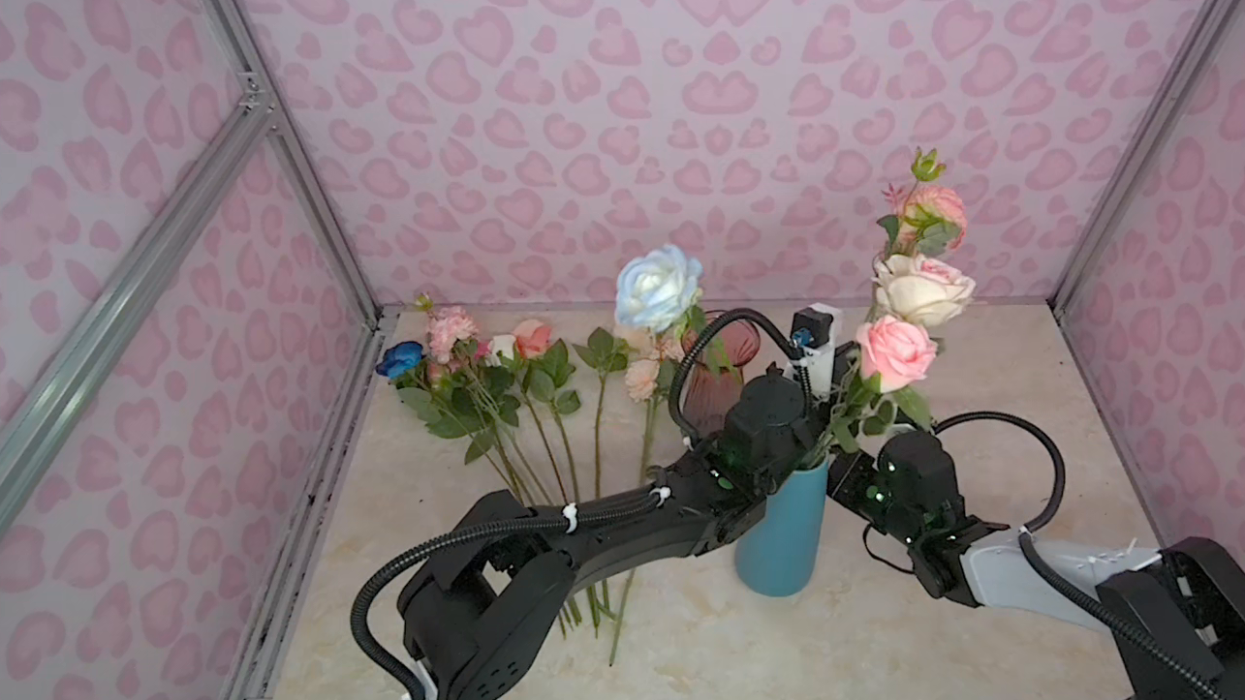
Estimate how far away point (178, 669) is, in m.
0.817
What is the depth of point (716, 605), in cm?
90.3
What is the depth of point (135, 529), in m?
0.760
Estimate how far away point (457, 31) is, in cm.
91.8
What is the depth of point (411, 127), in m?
1.012
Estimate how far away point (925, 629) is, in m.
0.883
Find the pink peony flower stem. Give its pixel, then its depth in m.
(449, 326), 1.048 m
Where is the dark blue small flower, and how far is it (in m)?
(403, 358), 1.073 m
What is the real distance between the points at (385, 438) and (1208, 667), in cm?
98.9
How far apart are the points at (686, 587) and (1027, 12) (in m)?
0.839
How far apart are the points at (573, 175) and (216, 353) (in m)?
0.525
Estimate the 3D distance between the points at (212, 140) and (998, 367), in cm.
114.0
